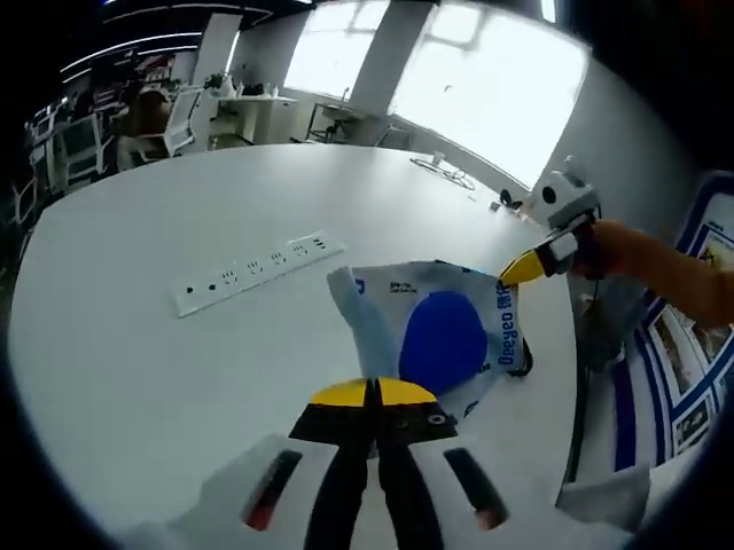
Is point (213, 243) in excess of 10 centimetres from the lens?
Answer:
Yes
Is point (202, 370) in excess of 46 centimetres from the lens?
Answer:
No
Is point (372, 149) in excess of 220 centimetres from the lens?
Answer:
No
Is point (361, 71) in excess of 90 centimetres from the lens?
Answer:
Yes
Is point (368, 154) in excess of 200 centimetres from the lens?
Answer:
No
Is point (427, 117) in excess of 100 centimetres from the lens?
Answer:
Yes
